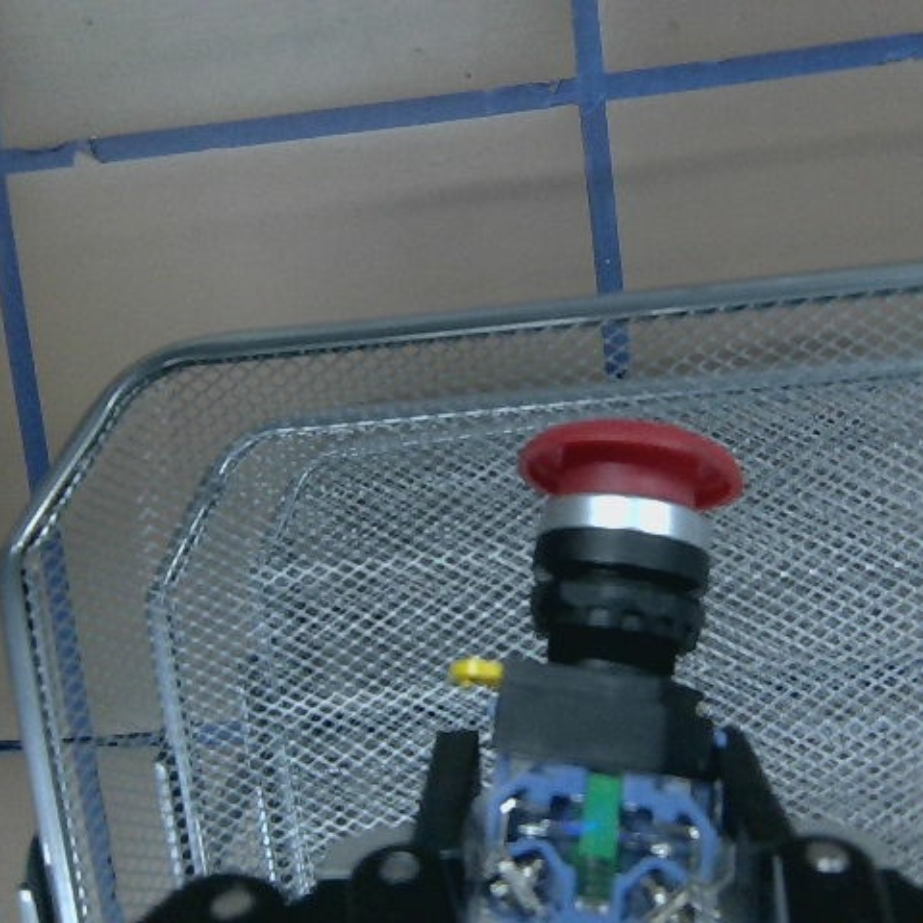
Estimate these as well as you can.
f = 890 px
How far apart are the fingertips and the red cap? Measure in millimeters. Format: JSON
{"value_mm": 61}

